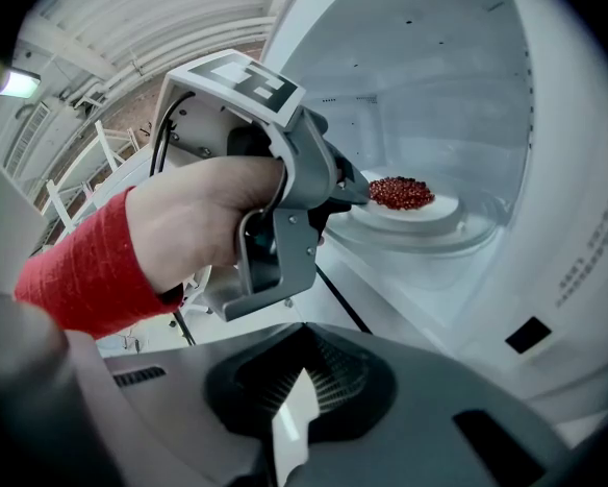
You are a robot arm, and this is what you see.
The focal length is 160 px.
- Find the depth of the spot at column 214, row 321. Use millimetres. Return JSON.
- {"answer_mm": 1024}
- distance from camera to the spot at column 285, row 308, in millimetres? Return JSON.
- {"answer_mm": 941}
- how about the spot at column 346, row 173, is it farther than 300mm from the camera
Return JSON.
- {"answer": false}
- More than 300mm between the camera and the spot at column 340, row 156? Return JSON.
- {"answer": false}
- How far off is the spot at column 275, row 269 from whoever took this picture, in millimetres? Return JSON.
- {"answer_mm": 99}
